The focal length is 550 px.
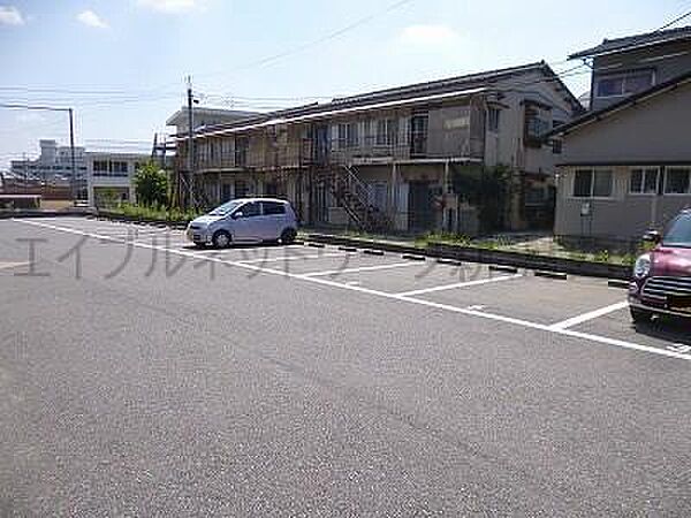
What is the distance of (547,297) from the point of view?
966cm

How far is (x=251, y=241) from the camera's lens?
61.1ft

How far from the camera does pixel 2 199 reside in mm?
54250

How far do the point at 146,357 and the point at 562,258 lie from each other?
404 inches

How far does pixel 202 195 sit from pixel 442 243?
24950 millimetres

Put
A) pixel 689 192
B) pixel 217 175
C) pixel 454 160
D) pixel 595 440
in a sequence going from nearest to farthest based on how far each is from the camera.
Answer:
pixel 595 440
pixel 689 192
pixel 454 160
pixel 217 175

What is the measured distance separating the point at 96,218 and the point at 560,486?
39699 mm

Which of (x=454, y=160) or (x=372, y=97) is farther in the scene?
(x=372, y=97)

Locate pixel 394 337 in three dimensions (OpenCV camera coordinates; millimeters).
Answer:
(584, 942, 6605)

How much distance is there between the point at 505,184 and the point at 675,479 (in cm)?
2053

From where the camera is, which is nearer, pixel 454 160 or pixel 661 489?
pixel 661 489

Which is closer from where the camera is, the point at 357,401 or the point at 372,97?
the point at 357,401

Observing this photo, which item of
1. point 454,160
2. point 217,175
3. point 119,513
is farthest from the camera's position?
point 217,175

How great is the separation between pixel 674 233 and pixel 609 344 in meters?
2.79

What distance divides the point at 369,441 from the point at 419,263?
10.9 m

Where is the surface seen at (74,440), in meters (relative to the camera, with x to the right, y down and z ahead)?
(-1.81, 1.21, 3.69)

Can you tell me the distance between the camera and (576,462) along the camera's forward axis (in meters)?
3.51

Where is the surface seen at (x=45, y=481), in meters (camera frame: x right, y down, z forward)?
(-1.72, 1.28, 3.17)

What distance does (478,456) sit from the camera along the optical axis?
356cm

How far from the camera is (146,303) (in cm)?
838

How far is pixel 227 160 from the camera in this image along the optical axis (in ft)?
117

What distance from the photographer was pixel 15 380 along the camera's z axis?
488cm

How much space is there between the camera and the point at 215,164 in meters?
36.5
